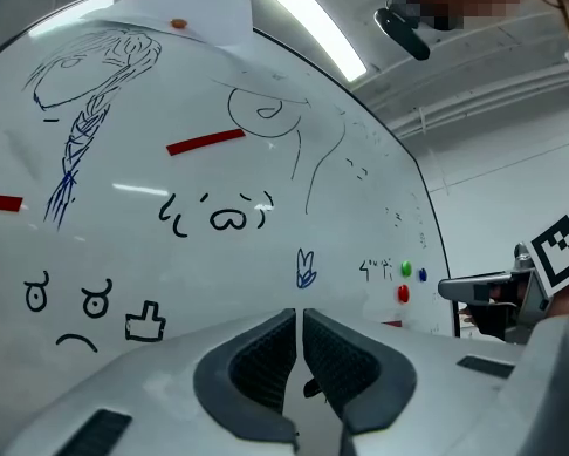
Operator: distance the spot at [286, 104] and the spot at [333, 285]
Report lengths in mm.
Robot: 254
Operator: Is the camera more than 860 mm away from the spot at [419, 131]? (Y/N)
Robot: Y.
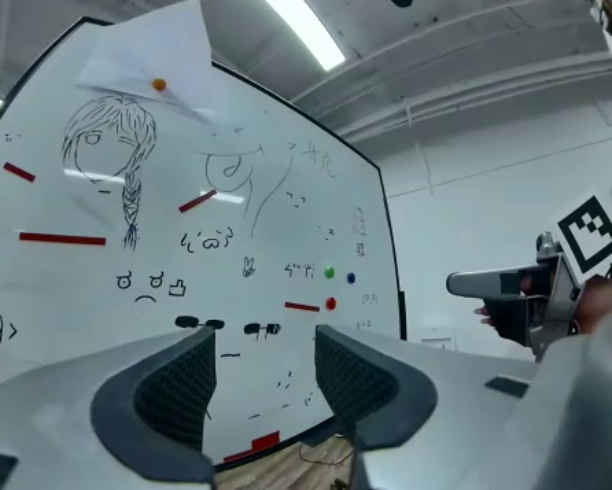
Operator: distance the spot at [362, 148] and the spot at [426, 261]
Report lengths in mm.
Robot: 1619
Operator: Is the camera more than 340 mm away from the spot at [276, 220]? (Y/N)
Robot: Y.
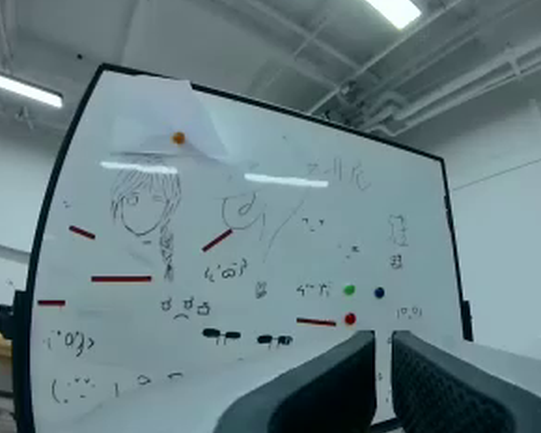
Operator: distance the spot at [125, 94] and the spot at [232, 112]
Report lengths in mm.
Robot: 282
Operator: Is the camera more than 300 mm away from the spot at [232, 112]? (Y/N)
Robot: Y.
